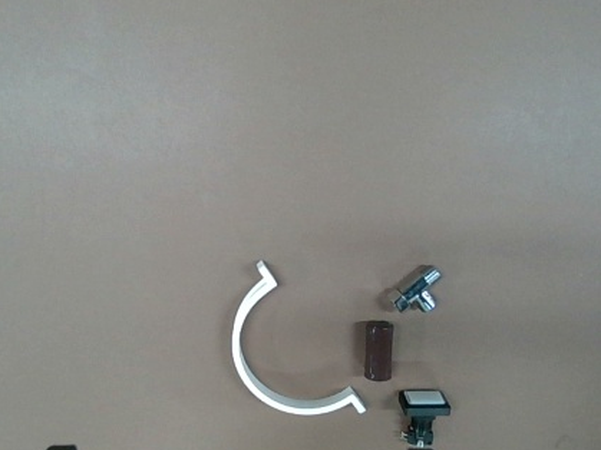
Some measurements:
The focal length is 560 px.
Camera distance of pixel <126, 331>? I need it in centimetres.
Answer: 59.5 cm
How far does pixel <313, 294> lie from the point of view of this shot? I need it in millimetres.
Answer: 604 mm
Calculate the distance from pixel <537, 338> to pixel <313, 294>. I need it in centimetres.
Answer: 25.9 cm
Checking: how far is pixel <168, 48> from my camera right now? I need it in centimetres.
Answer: 56.6 cm
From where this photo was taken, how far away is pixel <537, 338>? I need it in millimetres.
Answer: 628 mm
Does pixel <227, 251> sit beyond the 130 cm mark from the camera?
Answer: no
